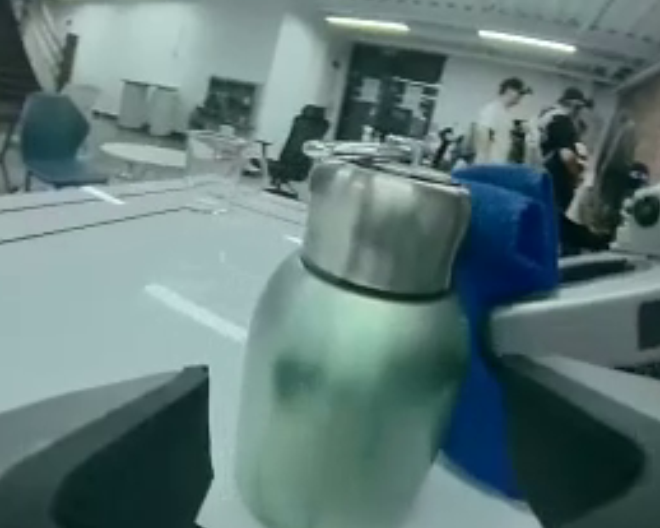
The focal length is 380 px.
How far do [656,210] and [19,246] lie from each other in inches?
17.95

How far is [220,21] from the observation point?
4.299 metres

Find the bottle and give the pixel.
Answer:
(350,355)

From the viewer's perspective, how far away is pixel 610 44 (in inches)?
137.73

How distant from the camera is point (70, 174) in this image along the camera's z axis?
1.801 m

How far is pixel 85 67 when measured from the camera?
492.3 cm

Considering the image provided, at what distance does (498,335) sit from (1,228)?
15.62 inches

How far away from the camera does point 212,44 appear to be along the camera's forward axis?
441.2cm

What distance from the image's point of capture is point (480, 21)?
154.12 inches

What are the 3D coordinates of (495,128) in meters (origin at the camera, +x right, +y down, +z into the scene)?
(1.263, -0.988, 2.622)

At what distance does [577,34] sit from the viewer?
3592 millimetres

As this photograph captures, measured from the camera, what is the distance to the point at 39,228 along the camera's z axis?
0.325 meters

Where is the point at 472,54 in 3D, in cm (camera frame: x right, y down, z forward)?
(186.0, -264.8, 425.0)

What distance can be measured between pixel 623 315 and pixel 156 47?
5.942 metres
